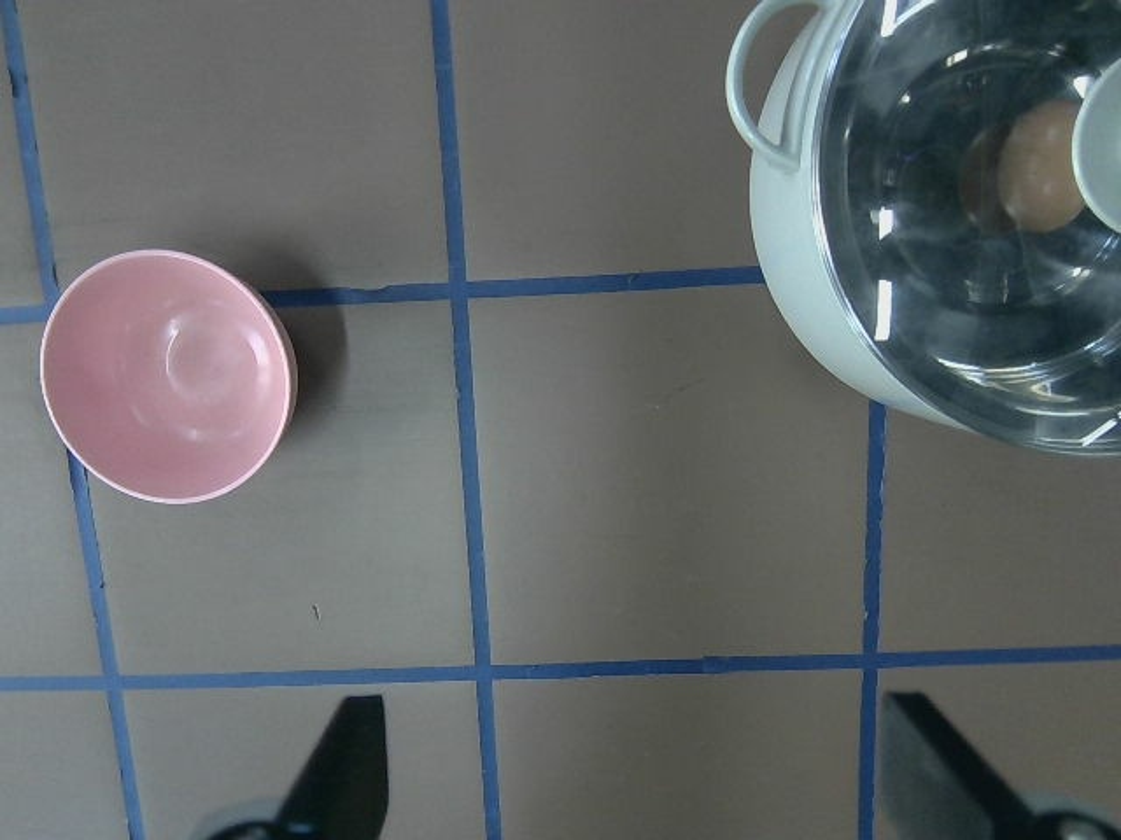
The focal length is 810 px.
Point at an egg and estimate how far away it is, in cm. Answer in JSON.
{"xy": [1037, 188], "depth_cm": 38.0}
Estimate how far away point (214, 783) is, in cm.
53.2
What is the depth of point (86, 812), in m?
0.54
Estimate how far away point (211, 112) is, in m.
0.45
